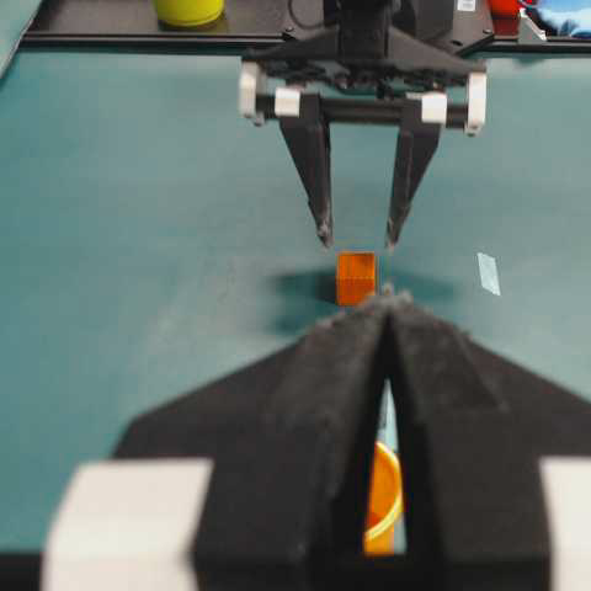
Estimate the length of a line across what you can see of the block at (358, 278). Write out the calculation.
Physical size ≈ 2.8 cm
Endpoints: (335, 278), (377, 278)
Apparent size = 377 − 335 = 42 px
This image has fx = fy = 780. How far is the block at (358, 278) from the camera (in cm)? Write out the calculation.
Distance = focal length × physical size ÷ apparent size = 780 × 2.8 ÷ 42 = 52.0 cm
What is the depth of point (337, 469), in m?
0.071
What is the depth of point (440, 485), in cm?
6.1
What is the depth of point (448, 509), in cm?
5.8
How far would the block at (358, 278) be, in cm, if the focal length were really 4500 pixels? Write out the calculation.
Distance = focal length × physical size ÷ apparent size = 4500 × 2.8 ÷ 42 = 300.0 cm
